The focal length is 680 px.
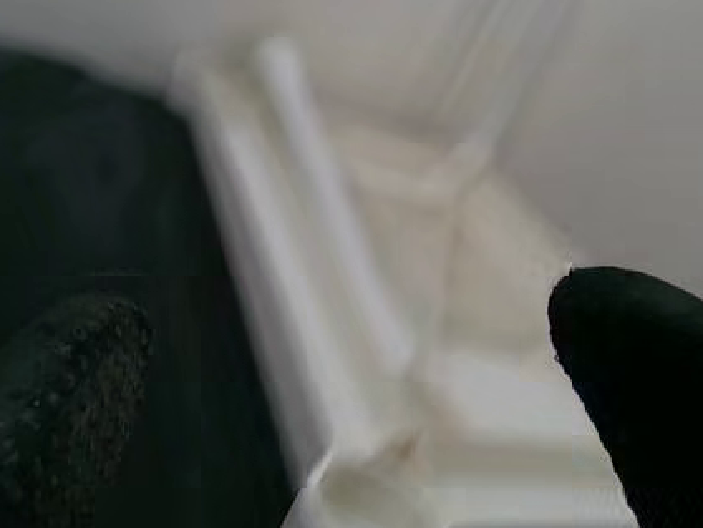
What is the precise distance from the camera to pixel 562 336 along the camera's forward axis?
0.10m

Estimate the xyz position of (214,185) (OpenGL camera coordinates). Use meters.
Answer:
(-0.100, 0.058, -0.490)

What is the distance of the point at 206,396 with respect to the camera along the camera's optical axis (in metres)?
0.33

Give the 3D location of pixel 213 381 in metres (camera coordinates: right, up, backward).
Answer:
(-0.070, -0.059, -0.341)

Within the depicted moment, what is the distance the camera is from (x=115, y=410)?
0.08 metres

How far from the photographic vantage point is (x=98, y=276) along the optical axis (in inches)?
14.18

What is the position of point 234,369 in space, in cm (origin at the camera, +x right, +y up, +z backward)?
(-6.2, -5.6, -35.6)

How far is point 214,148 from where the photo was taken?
0.51 meters

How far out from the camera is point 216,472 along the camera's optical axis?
29.5 centimetres

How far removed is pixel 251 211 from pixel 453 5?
39.2 cm

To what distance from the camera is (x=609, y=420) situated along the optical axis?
8.9cm

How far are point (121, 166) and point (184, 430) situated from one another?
225 mm

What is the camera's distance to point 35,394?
6.5cm

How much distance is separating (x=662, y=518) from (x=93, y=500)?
0.210 ft

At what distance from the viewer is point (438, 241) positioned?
616mm

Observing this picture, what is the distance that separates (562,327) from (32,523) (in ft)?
0.24

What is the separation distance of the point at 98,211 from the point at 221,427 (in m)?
0.17

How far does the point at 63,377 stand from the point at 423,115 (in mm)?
735
